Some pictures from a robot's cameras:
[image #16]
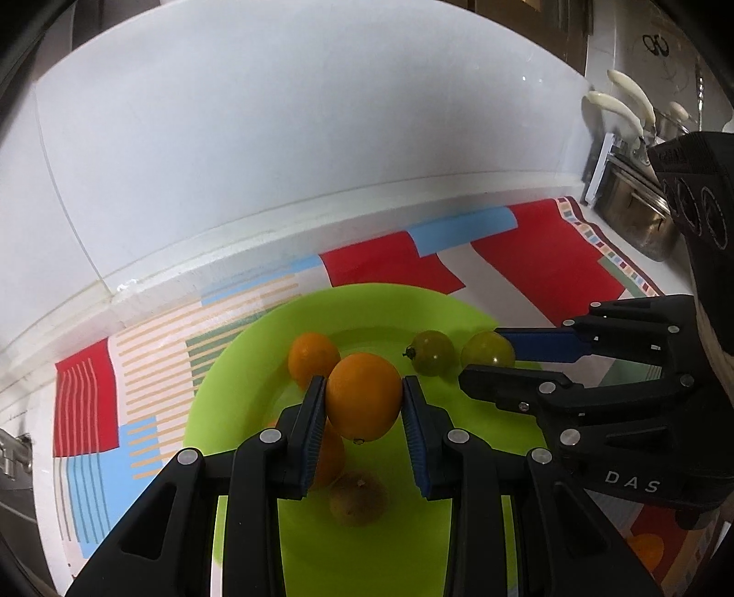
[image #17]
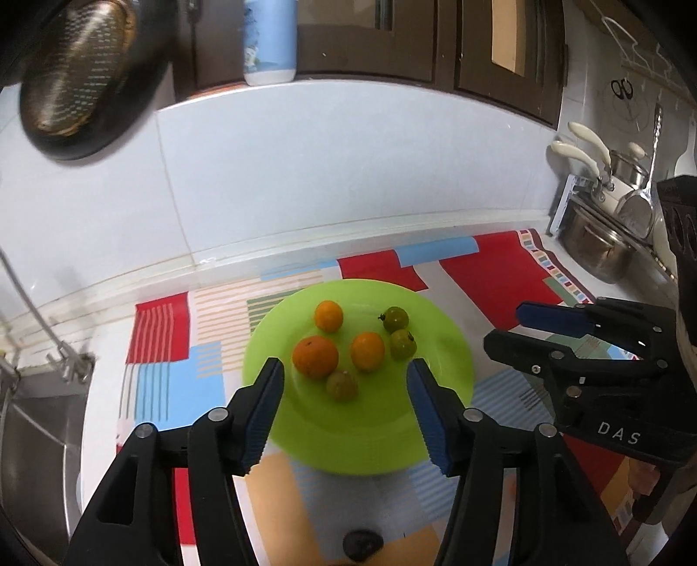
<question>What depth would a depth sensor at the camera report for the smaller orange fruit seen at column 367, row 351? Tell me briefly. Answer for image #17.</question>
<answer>It's about 237mm away.</answer>
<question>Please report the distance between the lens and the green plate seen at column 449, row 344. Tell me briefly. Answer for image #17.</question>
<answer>That's 257mm.</answer>
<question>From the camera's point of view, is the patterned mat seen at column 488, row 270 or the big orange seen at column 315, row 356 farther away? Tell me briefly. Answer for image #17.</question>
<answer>The patterned mat is further away.</answer>
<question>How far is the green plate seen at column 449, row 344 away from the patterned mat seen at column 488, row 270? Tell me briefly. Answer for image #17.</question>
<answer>~189mm</answer>
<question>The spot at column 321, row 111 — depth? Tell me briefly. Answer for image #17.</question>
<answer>It's about 240mm away.</answer>
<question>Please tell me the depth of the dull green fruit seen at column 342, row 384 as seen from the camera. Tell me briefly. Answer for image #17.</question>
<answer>214mm.</answer>
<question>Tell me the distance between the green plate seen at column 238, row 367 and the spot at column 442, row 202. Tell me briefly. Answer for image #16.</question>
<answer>About 235mm apart.</answer>
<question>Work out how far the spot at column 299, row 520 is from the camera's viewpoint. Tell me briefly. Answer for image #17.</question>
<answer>Its depth is about 148mm.</answer>
